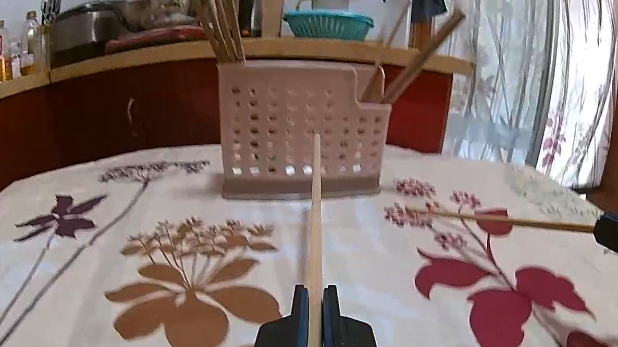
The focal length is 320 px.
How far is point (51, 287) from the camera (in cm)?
19.0
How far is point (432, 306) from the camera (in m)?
0.21
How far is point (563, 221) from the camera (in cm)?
34.6
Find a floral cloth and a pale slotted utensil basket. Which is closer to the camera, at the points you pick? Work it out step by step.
Floral cloth: pixel (103, 274), depth ~ 21.4 cm
Pale slotted utensil basket: pixel (274, 102), depth ~ 30.1 cm
Depths: 21.4 < 30.1
Answer: floral cloth
